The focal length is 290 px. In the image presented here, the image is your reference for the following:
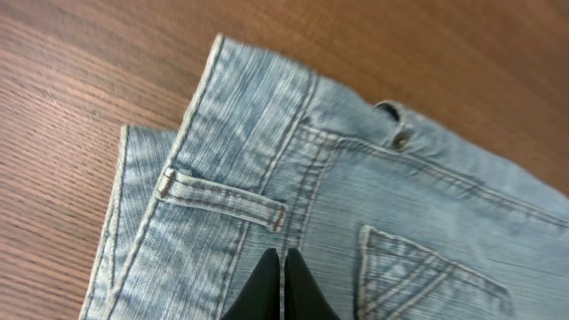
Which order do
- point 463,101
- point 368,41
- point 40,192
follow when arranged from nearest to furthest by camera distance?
point 40,192 → point 368,41 → point 463,101

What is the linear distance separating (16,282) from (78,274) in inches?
0.86

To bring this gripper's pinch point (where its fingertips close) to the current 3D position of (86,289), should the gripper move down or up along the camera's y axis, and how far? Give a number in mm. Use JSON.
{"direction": "down", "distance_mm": 24}

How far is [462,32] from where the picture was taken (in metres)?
0.224

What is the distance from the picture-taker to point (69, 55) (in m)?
0.136

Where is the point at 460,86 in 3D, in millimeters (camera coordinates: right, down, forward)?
(132, -56, 216)

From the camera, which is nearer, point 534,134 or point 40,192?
point 40,192

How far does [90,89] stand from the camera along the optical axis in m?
0.137

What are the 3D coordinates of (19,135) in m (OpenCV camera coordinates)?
(-0.118, -0.011, 0.126)

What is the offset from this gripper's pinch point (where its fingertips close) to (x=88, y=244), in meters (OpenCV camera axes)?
(-0.088, 0.004, 0.034)

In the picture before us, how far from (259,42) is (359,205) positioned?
0.361 feet

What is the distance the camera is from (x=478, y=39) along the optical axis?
0.228 meters

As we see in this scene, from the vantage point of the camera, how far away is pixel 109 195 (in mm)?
135

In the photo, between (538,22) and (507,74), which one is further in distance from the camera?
(538,22)

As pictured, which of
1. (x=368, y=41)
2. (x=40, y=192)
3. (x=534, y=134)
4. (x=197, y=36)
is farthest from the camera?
(x=534, y=134)

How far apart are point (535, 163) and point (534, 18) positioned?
13.1 centimetres

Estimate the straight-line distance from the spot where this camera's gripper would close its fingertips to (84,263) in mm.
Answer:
96

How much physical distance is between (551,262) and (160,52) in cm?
30.0

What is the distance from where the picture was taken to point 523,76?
0.790 feet

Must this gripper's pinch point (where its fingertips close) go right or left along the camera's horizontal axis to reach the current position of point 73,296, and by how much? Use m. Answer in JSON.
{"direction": "left", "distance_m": 0.092}

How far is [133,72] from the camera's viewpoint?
14.4 centimetres

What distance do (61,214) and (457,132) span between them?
244mm

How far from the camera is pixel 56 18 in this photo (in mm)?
136

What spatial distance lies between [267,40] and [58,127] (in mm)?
116

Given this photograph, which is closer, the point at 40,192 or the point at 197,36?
the point at 40,192

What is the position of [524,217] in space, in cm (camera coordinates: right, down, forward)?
(16.8, 4.0, 20.0)

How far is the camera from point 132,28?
5.76 inches
